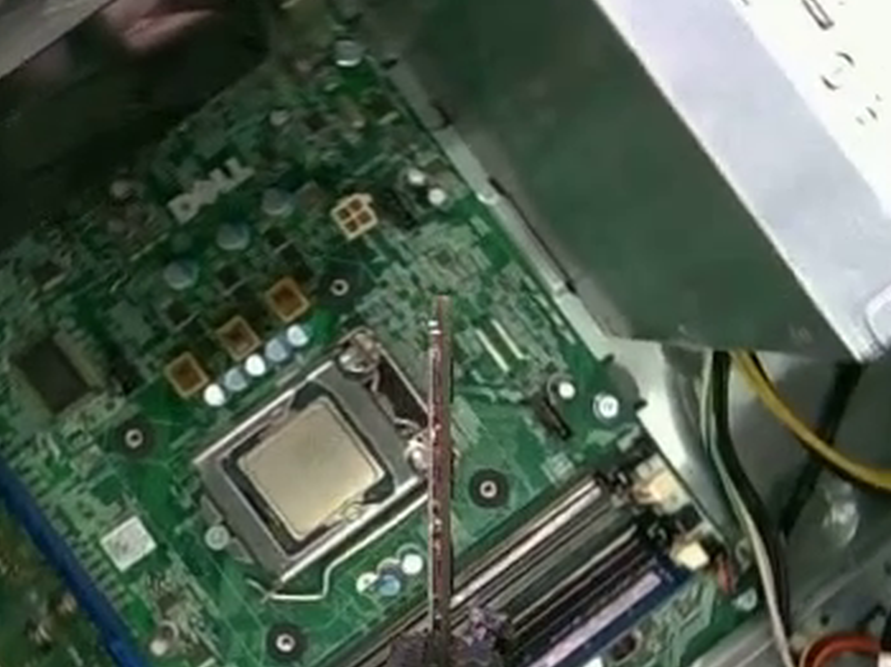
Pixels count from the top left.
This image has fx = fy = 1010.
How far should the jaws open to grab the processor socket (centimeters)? 6.6 centimetres.
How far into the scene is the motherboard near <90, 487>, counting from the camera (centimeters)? 29.7 centimetres.
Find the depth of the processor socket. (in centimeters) 29.5 centimetres.
